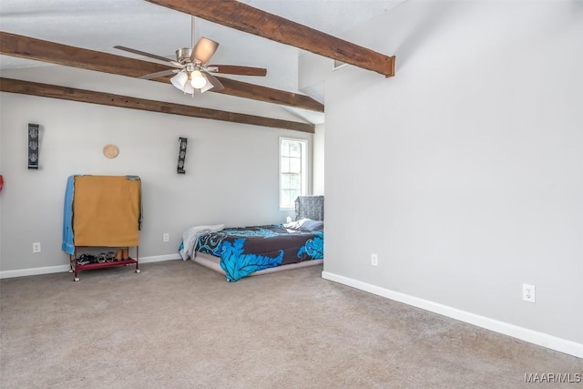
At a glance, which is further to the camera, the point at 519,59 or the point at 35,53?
the point at 35,53

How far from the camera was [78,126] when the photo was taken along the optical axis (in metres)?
4.71

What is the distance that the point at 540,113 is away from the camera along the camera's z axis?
239cm

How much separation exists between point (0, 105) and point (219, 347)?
159 inches

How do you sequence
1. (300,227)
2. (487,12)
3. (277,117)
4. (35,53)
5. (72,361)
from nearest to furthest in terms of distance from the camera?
(72,361) → (487,12) → (35,53) → (300,227) → (277,117)

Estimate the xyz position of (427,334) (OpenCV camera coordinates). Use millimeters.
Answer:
(980, 1009, 2588)

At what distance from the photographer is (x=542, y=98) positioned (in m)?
2.39

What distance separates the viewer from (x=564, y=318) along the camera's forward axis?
2.32 m

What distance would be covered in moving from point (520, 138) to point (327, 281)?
2425 mm

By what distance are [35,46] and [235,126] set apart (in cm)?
320

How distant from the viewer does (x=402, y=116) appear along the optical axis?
10.9 ft

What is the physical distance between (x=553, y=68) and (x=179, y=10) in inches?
93.6

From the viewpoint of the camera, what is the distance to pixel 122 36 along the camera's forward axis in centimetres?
360

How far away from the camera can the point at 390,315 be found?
2984 mm

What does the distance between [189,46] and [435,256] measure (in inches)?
137

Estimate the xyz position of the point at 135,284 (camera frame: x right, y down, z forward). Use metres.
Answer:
(-1.74, 1.01, 4.01)

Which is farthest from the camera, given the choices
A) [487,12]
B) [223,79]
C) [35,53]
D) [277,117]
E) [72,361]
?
[277,117]

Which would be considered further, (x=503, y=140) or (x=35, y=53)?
(x=35, y=53)

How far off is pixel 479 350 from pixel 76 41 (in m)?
4.27

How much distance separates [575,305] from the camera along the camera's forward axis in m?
2.28

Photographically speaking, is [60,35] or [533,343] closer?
[533,343]

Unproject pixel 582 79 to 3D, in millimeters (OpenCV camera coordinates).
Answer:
(1796, -708, 2221)

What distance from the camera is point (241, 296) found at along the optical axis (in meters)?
3.55
